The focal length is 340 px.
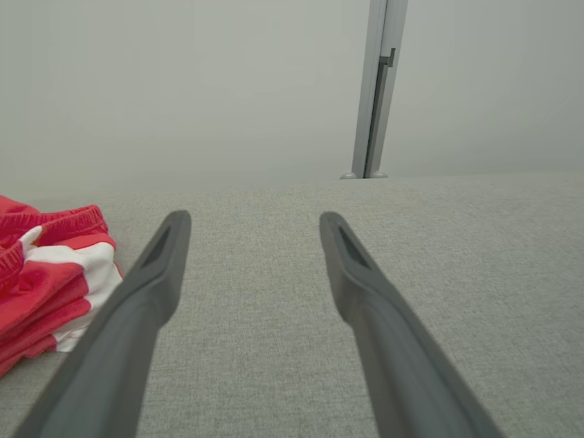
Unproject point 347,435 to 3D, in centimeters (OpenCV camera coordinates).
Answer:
(2.9, 11.8, 19.4)

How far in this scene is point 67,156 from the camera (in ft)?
2.314

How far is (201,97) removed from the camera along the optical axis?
2.211 feet

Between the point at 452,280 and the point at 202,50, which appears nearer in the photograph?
the point at 452,280

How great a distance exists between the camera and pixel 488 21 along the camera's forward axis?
2.154 ft

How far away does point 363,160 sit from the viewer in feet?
2.595

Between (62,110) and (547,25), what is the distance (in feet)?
3.238

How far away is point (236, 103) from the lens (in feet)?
2.257

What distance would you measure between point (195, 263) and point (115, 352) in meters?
0.246

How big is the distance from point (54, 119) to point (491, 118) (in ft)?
3.067

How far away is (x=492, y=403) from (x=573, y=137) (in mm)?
848

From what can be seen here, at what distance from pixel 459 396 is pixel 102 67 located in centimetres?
75.9

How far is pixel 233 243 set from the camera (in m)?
0.329

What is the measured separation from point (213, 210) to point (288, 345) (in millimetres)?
196

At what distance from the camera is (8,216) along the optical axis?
0.835 ft

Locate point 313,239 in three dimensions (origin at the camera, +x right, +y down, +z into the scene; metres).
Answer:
(0.020, 0.020, 0.336)

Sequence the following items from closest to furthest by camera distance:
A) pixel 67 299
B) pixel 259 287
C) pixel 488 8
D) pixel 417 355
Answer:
1. pixel 417 355
2. pixel 67 299
3. pixel 259 287
4. pixel 488 8

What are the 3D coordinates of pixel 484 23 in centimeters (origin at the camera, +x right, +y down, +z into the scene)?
(37.1, -37.7, 65.8)

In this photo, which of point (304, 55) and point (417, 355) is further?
point (304, 55)

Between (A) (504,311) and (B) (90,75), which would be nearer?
(A) (504,311)

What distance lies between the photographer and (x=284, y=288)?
278 millimetres

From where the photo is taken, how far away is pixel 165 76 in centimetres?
64.4

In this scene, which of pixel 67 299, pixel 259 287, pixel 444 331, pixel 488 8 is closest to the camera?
pixel 67 299
